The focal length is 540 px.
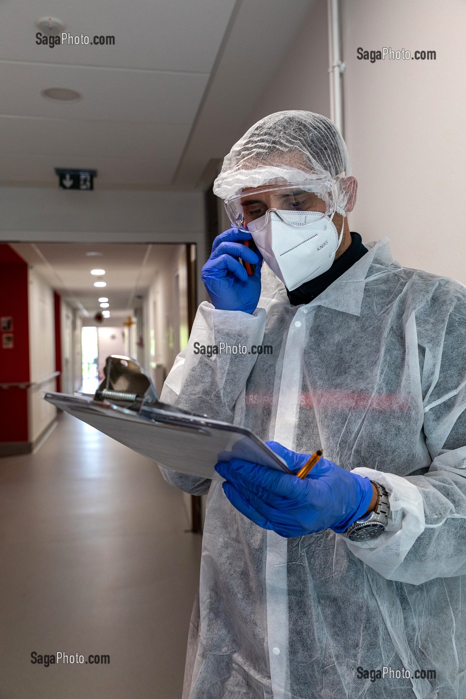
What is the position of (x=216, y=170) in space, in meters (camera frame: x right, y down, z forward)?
(-0.11, -1.11, 3.34)

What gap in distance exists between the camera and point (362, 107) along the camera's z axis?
59.3 inches

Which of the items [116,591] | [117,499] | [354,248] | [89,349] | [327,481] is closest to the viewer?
[327,481]

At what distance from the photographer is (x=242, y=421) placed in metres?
1.12

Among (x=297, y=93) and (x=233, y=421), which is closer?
(x=233, y=421)

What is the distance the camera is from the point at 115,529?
13.5 ft

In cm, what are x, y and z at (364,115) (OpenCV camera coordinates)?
(37, -65, 150)

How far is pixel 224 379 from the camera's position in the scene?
1079mm

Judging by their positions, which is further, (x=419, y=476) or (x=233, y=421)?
(x=233, y=421)

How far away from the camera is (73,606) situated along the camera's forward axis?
9.86 ft

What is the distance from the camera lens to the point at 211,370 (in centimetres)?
109

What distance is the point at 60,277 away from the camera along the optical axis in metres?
8.00

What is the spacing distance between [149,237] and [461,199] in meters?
2.94

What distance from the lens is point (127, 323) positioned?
15.4 meters

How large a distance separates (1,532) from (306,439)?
388 cm

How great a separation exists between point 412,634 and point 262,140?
3.05ft

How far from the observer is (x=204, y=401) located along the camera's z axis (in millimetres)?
1110

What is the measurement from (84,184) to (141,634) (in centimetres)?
268

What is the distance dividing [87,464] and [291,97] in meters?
5.27

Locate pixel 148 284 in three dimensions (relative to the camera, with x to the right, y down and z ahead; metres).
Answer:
(-1.34, -1.03, 8.59)

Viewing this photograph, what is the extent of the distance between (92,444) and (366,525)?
7397mm

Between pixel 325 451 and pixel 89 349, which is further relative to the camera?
pixel 89 349

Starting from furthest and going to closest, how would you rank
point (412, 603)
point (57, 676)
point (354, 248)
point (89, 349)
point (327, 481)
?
point (89, 349)
point (57, 676)
point (354, 248)
point (412, 603)
point (327, 481)
